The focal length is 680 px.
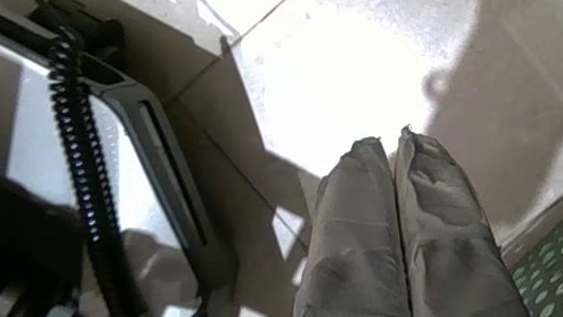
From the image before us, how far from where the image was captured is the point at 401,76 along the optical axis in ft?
2.250

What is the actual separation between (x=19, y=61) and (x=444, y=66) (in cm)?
39.3

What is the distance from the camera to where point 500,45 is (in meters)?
0.661

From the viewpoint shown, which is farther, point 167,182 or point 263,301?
point 263,301

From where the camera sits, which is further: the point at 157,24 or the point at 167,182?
the point at 157,24

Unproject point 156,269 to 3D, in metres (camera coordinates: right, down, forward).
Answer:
(-0.087, 0.079, 0.487)

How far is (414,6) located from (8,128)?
388mm

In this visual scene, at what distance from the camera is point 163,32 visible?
720mm

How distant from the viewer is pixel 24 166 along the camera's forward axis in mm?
496

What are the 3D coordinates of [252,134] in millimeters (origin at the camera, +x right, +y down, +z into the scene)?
(-28, -24, 727)

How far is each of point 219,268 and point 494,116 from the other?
1.052 feet

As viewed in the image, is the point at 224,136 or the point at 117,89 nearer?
the point at 117,89

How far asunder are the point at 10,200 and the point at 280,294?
343mm

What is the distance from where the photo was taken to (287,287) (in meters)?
0.757

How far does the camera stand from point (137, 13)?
72.1 cm

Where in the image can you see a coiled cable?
(85, 151)

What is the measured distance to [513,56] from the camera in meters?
0.661

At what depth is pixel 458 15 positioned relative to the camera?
2.174ft
